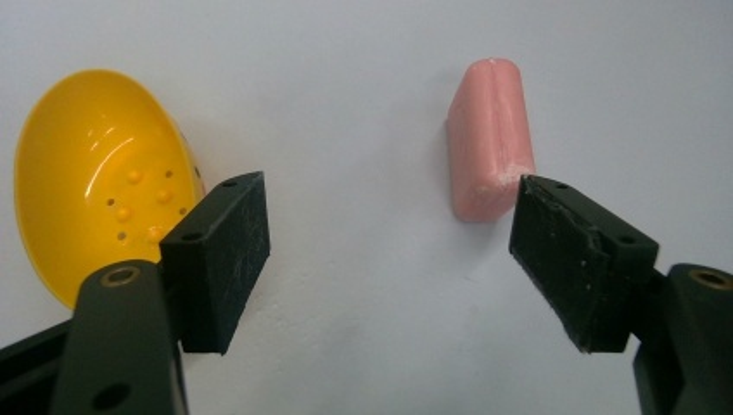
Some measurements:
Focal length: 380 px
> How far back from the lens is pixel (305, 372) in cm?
I'd say 19 cm.
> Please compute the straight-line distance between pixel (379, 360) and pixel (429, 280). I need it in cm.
approx 5 cm
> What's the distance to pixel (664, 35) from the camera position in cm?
It's about 27 cm away.
